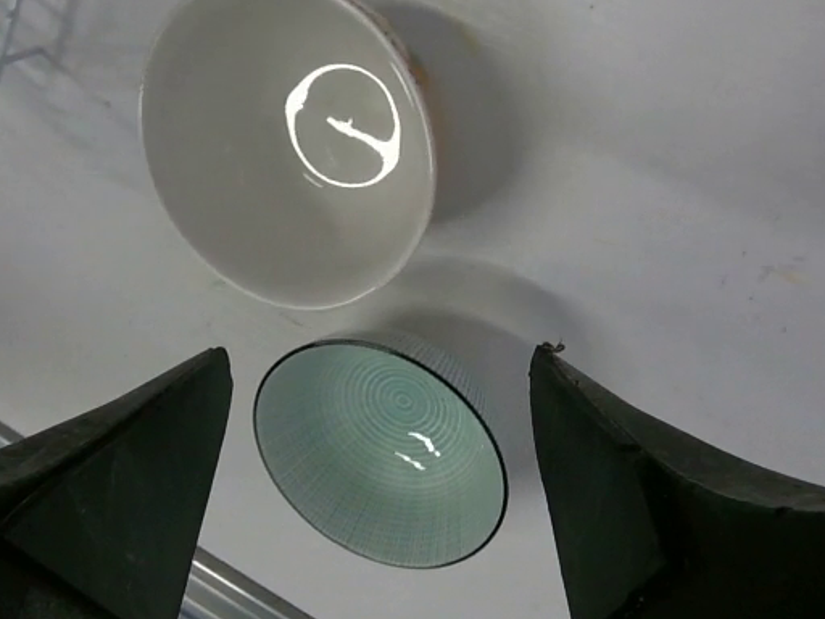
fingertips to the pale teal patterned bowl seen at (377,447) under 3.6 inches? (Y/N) N
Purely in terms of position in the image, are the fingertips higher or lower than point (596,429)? higher
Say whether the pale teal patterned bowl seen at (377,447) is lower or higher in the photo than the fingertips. lower
